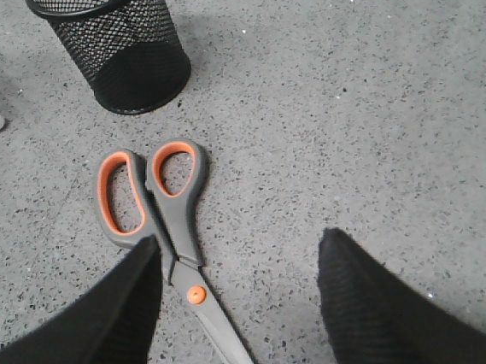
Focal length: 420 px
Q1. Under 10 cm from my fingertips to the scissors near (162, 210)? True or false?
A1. False.

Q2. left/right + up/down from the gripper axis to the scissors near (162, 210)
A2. Left 4.9 cm, down 5.6 cm.

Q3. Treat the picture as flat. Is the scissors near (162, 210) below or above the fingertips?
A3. Above.

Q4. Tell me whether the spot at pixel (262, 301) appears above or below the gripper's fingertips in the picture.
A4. Below.

